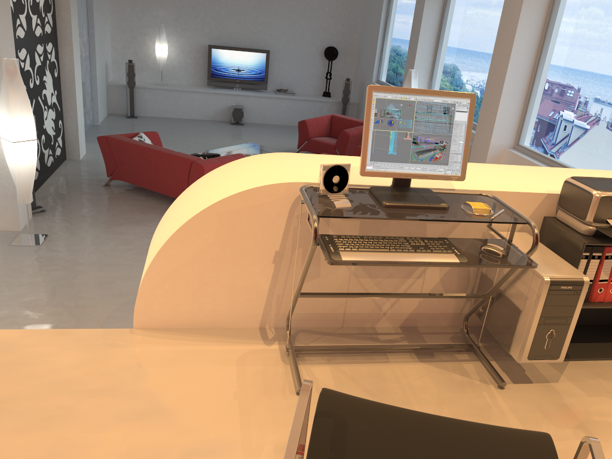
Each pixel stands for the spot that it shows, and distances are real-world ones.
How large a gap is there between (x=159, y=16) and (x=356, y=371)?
11.0 metres

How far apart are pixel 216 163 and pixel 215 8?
22.1 ft

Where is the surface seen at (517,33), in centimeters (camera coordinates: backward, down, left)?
(-564, -209, -225)

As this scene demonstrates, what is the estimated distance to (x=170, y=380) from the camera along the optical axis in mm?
2130

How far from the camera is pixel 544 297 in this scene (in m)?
2.10

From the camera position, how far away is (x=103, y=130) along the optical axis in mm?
10005

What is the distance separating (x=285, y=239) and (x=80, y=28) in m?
8.52

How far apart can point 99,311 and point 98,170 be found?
3971 mm

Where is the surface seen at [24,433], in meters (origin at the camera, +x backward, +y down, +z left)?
(-1.81, 0.69, 0.96)

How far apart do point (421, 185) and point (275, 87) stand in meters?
10.5

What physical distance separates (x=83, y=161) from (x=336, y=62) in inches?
261

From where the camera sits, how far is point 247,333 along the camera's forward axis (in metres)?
2.49

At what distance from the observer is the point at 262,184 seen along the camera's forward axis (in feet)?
7.48

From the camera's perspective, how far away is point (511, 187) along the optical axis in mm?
2538

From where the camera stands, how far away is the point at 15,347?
87.7 inches

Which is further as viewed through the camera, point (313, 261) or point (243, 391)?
point (313, 261)

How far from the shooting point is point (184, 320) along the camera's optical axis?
2463 mm

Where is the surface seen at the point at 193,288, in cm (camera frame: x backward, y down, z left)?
(-241, 27, 51)

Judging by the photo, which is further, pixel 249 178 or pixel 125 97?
pixel 125 97

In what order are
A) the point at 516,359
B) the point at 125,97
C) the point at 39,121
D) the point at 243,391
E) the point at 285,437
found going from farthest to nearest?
the point at 125,97
the point at 39,121
the point at 516,359
the point at 243,391
the point at 285,437

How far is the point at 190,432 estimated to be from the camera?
188 centimetres

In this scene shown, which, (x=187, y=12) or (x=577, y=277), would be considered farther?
(x=187, y=12)

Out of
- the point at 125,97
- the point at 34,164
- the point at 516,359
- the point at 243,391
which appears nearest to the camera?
the point at 243,391
